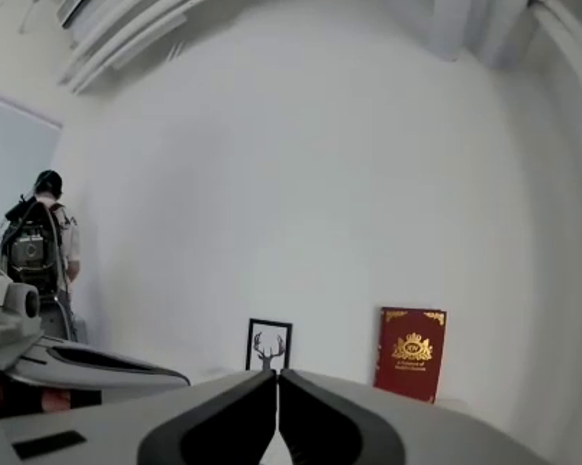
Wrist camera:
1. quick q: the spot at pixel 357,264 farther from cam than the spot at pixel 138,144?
no
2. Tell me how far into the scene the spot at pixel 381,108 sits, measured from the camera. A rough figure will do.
approx. 714 mm
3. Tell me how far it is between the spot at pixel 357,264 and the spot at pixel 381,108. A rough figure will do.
approx. 563 mm
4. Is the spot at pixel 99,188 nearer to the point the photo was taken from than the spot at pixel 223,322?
no
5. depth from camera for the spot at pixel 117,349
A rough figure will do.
approx. 892 mm
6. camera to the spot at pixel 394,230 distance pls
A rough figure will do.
approx. 617 mm
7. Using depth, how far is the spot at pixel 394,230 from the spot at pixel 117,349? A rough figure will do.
approx. 1468 mm
